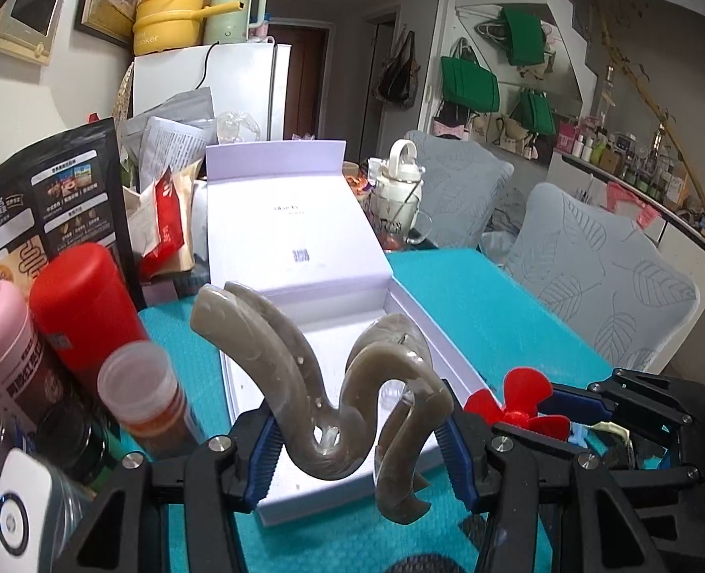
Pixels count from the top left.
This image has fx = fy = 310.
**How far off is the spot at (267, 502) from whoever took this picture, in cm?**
Roughly 15.5 centimeters.

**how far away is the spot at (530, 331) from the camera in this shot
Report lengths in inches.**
16.2 inches.

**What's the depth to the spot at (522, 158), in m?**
Around 1.891 meters.

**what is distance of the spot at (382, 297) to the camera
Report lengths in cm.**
Somewhere near 40.5 centimeters.

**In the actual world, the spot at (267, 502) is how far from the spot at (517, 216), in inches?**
About 85.2 inches.

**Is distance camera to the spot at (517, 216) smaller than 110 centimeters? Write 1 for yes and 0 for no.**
0

